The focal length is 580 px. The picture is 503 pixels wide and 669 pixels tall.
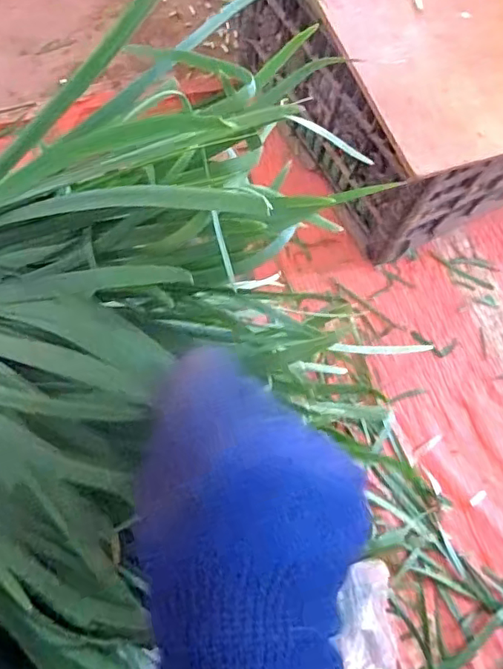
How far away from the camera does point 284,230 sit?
0.286 meters

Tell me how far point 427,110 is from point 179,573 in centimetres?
56.0

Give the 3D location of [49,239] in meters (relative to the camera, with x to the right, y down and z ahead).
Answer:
(-0.105, -0.051, 0.291)

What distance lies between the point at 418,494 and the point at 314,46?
0.601m

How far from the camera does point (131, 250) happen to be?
0.283 metres

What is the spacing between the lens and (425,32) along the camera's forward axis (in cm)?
65.9

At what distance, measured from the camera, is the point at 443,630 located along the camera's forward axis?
0.735 meters

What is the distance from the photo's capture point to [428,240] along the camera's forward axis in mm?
880

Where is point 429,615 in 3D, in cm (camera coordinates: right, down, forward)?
(20.2, 30.9, 74.2)

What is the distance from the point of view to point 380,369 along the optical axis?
0.827 metres

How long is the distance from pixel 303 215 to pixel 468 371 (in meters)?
0.628

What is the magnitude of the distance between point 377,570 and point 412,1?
0.673 meters

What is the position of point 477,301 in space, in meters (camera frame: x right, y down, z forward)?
(0.330, -0.059, 0.863)

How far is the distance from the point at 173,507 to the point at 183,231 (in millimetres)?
122

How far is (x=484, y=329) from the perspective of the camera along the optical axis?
85.4 centimetres

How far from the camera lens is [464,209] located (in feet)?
2.849

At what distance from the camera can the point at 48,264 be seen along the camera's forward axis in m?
0.295

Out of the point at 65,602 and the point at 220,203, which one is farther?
the point at 65,602

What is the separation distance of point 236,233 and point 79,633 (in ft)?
0.619
